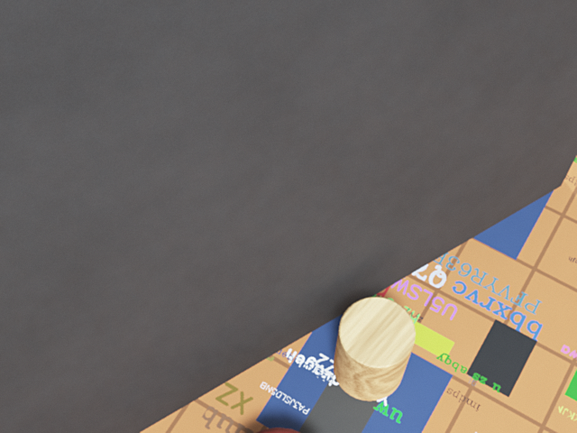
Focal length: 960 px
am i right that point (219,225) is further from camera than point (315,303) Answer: No.
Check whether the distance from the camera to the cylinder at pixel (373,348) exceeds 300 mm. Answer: Yes.
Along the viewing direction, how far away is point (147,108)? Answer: 310 mm.
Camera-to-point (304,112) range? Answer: 368 mm.
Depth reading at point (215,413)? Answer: 552 mm.
